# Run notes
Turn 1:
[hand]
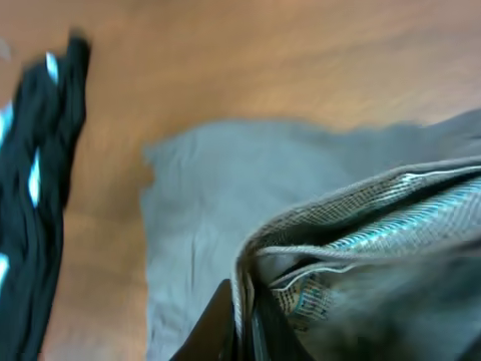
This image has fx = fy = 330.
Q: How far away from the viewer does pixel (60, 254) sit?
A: 516 mm
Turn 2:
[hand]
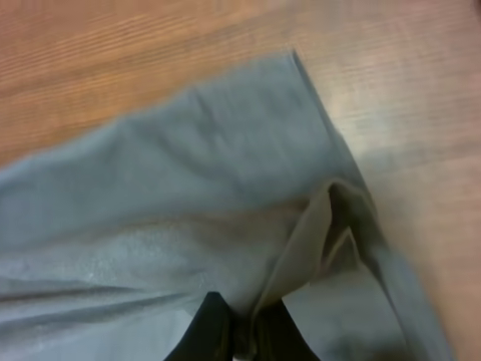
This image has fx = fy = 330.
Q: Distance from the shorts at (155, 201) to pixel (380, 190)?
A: 144 mm
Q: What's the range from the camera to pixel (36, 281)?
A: 246 mm
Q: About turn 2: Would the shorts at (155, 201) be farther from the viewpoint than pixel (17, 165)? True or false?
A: False
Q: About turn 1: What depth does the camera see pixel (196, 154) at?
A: 414 mm
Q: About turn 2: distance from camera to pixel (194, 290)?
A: 210 mm
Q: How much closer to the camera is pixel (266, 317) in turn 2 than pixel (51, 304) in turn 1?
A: 433 mm
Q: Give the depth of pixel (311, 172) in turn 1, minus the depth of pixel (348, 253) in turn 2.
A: 146 mm
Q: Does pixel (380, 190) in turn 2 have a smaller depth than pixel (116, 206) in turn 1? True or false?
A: True
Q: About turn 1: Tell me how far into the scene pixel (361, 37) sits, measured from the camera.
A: 336 mm
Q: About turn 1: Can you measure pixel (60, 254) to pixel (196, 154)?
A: 293 mm
